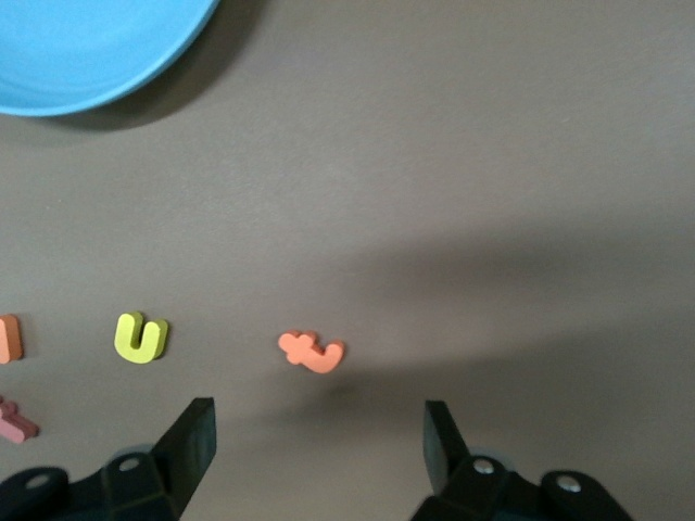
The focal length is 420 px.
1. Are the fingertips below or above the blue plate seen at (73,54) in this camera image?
below
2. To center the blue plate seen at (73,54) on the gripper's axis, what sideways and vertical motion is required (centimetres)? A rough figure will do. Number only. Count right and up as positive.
-12, 16
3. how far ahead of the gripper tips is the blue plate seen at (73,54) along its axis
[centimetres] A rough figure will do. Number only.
6
